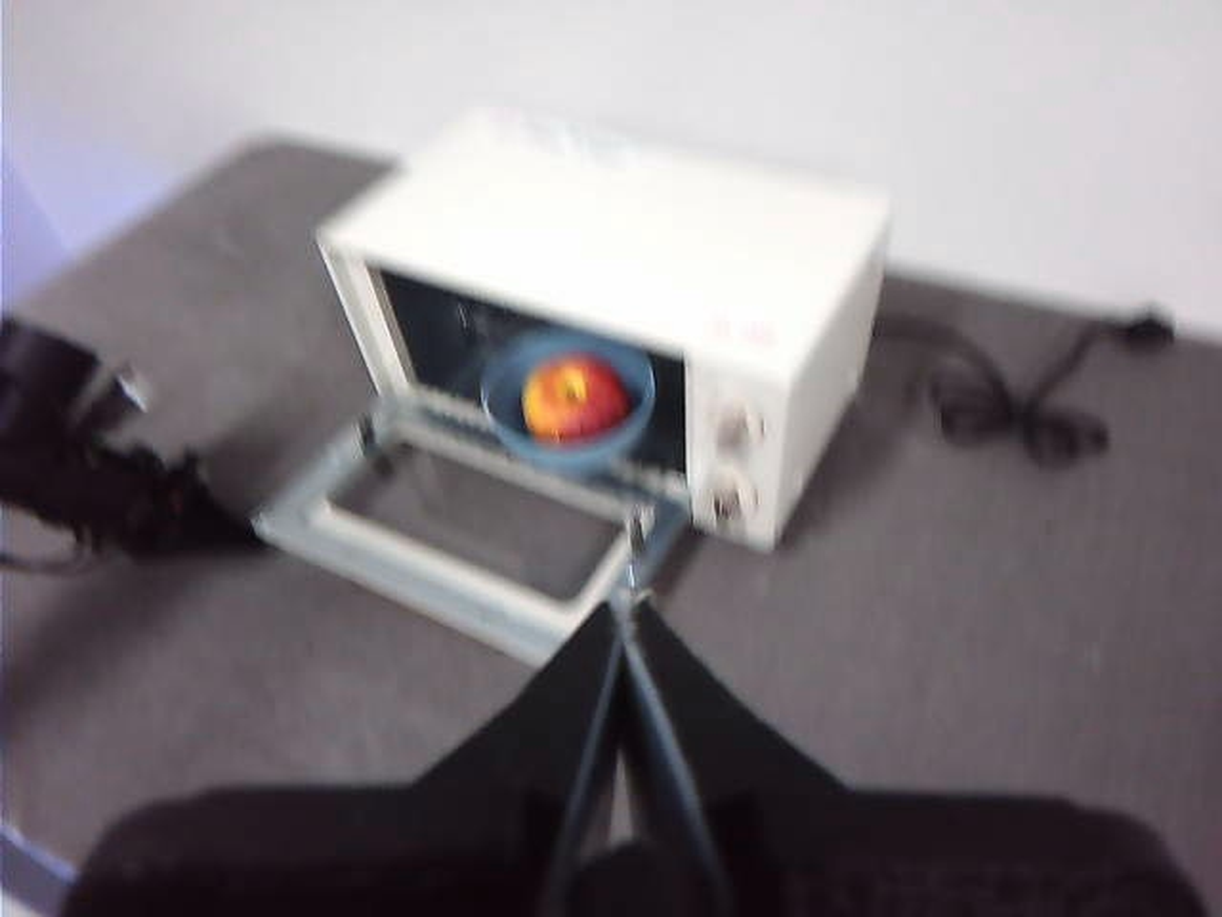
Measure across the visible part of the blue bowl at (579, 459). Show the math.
Physical span ≈ 12.0 cm
Edge pixels: (481, 380), (648, 422)
Span in pixels = √((648 − 481)² + (422 − 380)²) = 172 px
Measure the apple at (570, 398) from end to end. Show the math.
Physical span ≈ 6.9 cm
Edge pixels: (523, 414), (621, 382)
Span in pixels = √((621 − 523)² + (414 − 382)²) = 103 px
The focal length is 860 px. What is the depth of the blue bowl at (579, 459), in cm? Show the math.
Depth = focal length × physical span / span in pixels = 860 × 12.0 / 172 = 60.0 cm
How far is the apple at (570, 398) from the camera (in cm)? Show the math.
Depth = focal length × physical span / span in pixels = 860 × 6.9 / 103 = 57.6 cm
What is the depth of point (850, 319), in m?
0.59
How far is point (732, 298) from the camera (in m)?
0.53
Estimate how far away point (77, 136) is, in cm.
135.5
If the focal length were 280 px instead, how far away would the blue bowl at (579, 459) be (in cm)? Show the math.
Depth = focal length × physical span / span in pixels = 280 × 12.0 / 172 = 19.5 cm
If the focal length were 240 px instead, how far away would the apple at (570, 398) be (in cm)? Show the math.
Depth = focal length × physical span / span in pixels = 240 × 6.9 / 103 = 16.1 cm
